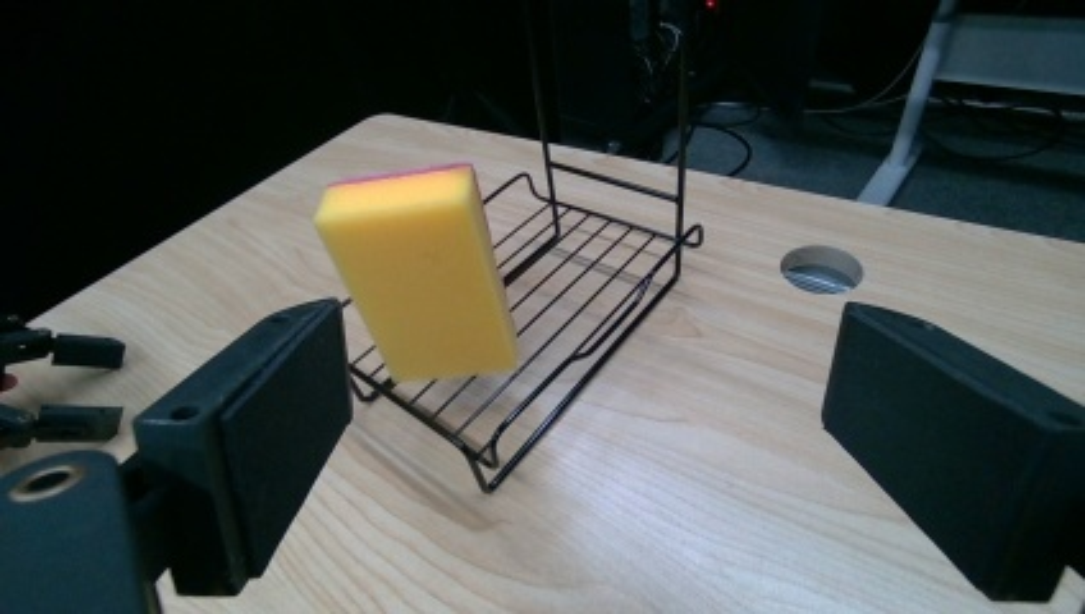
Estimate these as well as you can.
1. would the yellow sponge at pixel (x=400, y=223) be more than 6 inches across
Nope.
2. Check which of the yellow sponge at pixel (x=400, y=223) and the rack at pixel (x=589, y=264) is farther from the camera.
The rack.
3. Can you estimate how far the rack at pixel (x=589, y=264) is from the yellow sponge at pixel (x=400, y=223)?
Around 20.0 centimeters.
